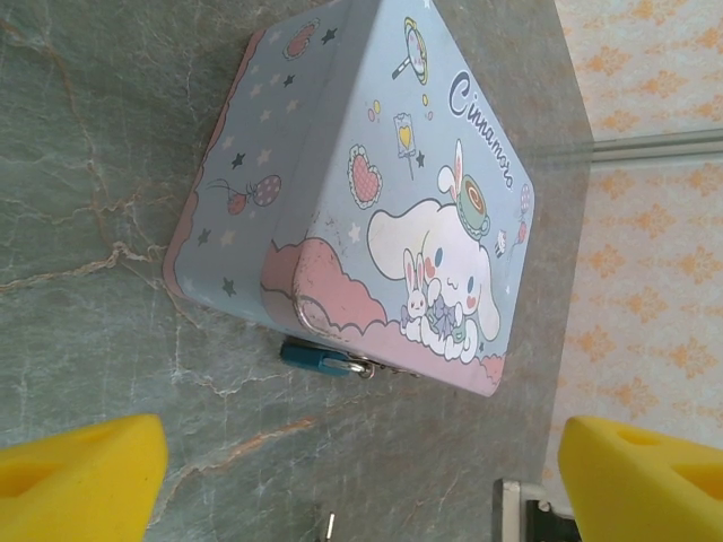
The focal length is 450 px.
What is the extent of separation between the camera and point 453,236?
0.618ft

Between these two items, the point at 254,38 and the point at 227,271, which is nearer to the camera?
the point at 227,271

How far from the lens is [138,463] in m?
0.084

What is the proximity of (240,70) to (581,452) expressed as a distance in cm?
18.0

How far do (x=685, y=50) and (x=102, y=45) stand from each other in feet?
2.274

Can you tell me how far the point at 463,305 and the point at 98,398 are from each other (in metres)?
0.149

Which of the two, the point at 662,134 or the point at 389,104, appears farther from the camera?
the point at 662,134

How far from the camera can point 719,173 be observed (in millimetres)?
684

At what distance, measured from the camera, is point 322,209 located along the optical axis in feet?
0.407

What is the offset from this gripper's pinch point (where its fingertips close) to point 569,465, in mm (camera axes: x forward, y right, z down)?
(-3, 43, 5)

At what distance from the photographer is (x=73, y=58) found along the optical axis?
139mm

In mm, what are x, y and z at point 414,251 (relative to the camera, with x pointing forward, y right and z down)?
(165, 21, -8)

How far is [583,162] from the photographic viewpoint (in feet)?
2.289

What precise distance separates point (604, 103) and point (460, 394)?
565 millimetres

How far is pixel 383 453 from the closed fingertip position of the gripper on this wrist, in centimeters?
22.1

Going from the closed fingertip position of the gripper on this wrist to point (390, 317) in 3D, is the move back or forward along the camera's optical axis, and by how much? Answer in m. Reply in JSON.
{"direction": "forward", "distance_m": 0.062}

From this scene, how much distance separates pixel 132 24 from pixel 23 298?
0.323 feet

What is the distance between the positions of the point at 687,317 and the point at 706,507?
0.738 meters

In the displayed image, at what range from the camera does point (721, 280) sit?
640mm

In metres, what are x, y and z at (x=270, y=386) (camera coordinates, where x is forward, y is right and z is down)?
(0.214, -0.041, 0.055)

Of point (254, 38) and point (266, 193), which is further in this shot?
point (254, 38)

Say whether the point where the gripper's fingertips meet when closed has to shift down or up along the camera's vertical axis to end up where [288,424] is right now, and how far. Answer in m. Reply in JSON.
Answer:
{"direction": "down", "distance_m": 0.042}

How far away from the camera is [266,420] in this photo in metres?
0.213

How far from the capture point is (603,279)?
728 mm

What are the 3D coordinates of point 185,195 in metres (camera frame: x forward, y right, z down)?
(0.172, -0.066, -0.030)

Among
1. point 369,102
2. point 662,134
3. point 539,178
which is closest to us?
point 369,102

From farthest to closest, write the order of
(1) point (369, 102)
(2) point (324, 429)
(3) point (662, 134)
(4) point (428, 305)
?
(3) point (662, 134) → (2) point (324, 429) → (4) point (428, 305) → (1) point (369, 102)
